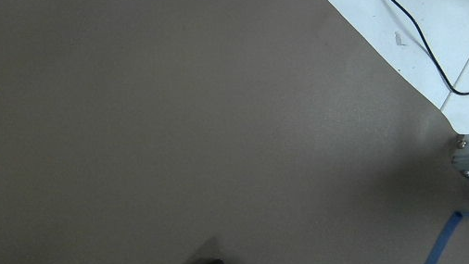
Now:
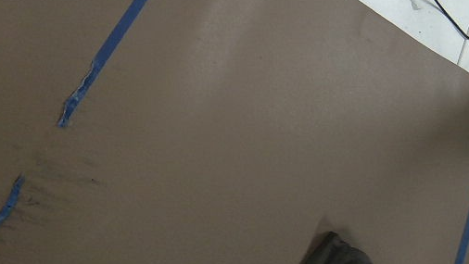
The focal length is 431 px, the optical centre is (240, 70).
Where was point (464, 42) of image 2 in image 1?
[449, 94]
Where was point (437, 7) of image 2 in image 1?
[424, 49]
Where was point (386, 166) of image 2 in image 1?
[315, 201]
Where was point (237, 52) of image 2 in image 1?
[155, 13]
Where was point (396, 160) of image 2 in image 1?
[329, 197]
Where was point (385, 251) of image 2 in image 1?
out of view
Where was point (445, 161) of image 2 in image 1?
[393, 215]
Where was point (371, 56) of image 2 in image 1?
[325, 64]
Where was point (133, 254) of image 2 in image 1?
out of view
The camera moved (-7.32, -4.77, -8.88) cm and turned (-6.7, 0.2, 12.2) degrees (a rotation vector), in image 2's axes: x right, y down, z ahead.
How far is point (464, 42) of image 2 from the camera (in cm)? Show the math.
In image 1: (449, 94)
Lens distortion: small
Without the rotation = (449, 94) rotated by (6.7, -0.2, -12.2) degrees = (443, -1)
Shift in y = -1 - 42 = -43 px
Pixels from centre = -1 - 70 = -71 px
Depth = (focal length * move down - pixels from centre * move ahead) / shift = (431 * (-4.77) - (-71) * (-8.88)) / (-43) = (-2055.87 - 630.48) / (-43) = -2686.35 / (-43) = 62.5 cm
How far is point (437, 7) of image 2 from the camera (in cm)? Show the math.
In image 1: (424, 49)
Lens distortion: small
Without the rotation = (424, 49) rotated by (6.7, -0.2, -12.2) degrees = (411, -41)
Shift in y = -41 - 7 = -48 px
Pixels from centre = -41 - 70 = -111 px
Depth = (focal length * move down - pixels from centre * move ahead) / shift = (431 * (-4.77) - (-111) * (-8.88)) / (-48) = (-2055.87 - 985.68) / (-48) = -3041.55 / (-48) = 63.4 cm
